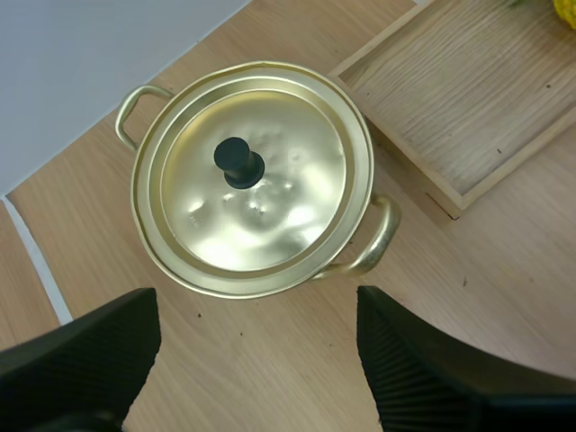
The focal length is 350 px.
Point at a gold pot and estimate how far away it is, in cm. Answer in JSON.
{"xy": [253, 175], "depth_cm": 22.5}
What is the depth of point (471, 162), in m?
0.27
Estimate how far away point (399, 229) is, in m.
0.28
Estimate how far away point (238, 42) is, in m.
0.36
